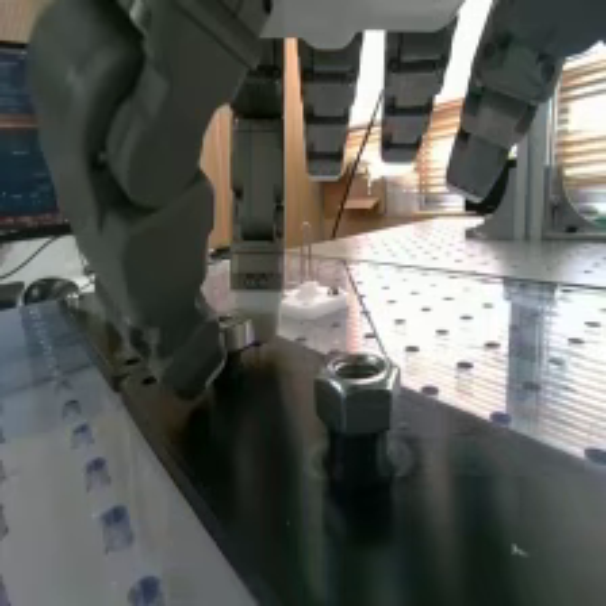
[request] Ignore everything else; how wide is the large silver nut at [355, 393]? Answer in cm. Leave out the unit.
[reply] 1.8
